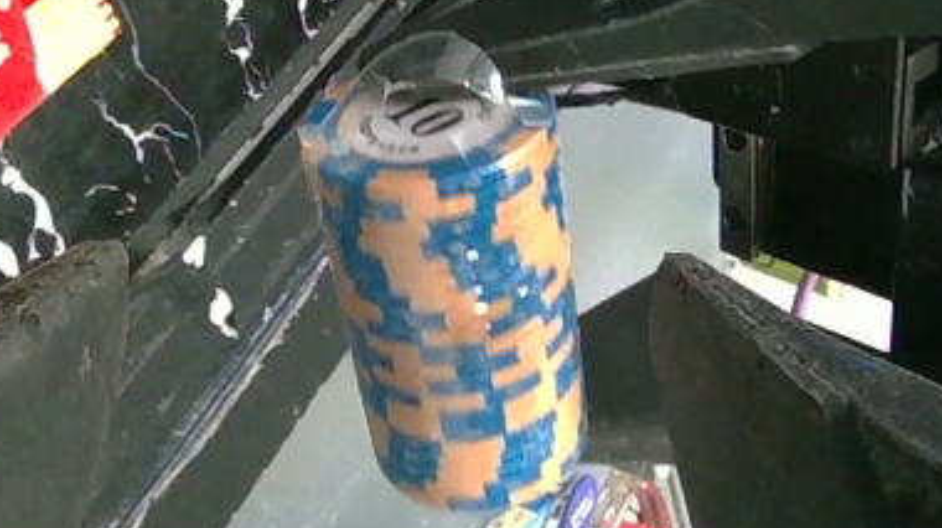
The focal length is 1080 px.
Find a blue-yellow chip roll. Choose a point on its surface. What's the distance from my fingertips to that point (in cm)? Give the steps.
Where the fingertips would meet: pixel (382, 262), depth ≈ 14.9 cm
Blue-yellow chip roll: pixel (430, 162), depth ≈ 15.4 cm
Ahead = object depth - fingertip depth = 15.4 - 14.9 = 0.5 cm
Right of the fingertips ≈ 0.7 cm
Down from the fingertips ≈ -1.4 cm
Straight-line distance = √(ahead² + right² + down²) = √(0.5² + 0.7² + (-1.4)²) = 1.6 cm
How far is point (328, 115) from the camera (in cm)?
16.7
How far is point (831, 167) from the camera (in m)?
0.207
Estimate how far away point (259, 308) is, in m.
0.452
